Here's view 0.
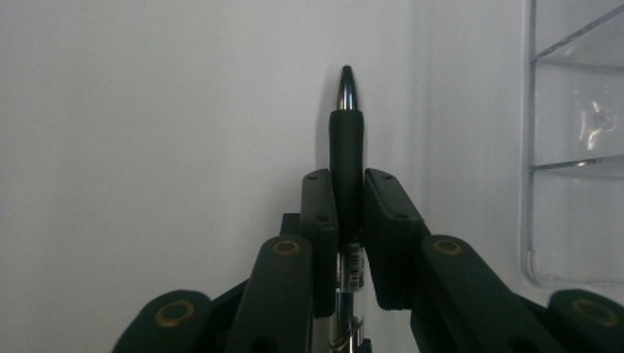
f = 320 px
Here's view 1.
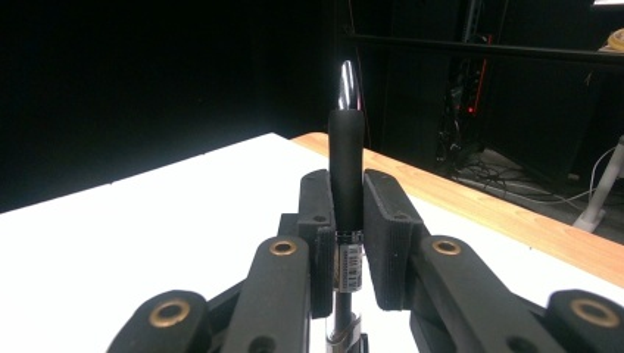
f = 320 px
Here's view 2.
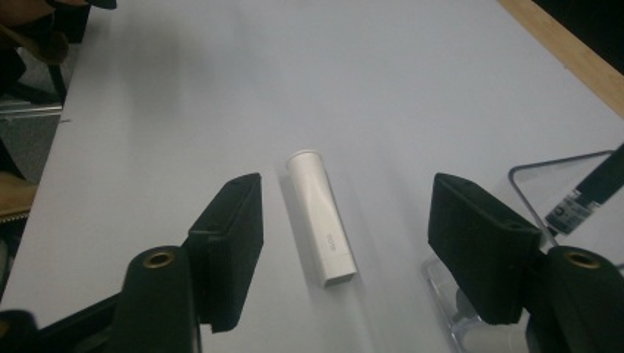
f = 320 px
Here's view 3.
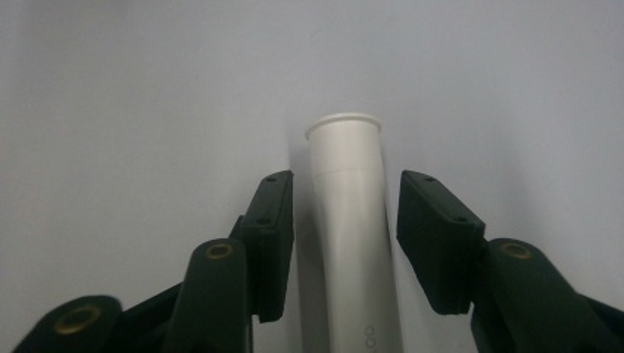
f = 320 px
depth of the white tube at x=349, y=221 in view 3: 3.8 inches.
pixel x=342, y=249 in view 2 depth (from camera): 7.4 inches.
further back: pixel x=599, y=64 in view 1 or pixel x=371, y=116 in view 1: Pixel x=371, y=116 in view 1.
